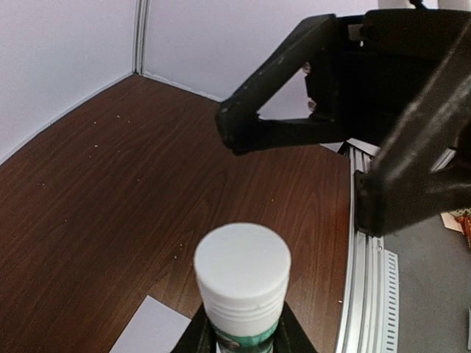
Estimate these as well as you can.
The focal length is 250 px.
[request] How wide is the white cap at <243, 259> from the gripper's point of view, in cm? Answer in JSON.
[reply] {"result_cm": 2.0}
